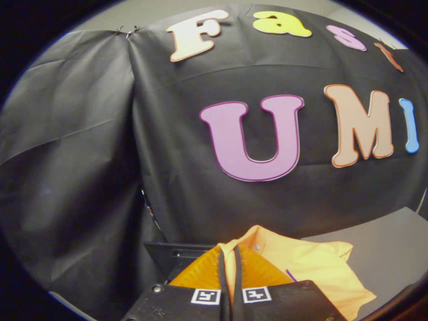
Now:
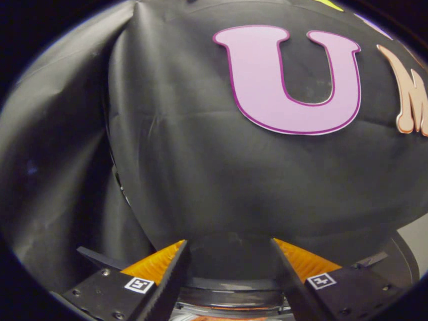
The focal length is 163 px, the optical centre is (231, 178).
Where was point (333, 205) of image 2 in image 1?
[291, 220]
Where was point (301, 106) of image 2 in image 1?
[257, 164]
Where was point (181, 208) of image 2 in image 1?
[192, 227]
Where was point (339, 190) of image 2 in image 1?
[293, 211]
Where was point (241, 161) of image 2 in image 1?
[226, 198]
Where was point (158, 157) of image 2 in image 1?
[177, 197]
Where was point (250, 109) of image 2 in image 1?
[227, 168]
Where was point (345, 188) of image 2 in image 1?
[297, 209]
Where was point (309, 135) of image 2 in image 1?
[265, 181]
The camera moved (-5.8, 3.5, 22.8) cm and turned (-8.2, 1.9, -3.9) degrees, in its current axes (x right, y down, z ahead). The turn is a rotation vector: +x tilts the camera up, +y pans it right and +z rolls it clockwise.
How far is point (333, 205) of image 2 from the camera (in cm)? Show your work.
Match in image 1: (291, 220)
Lens distortion: too large to triangulate
Depth by eye ≈ 32.7 cm
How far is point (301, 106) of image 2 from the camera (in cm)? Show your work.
Match in image 1: (257, 164)
Lens distortion: too large to triangulate
Depth by eye ≈ 24.8 cm
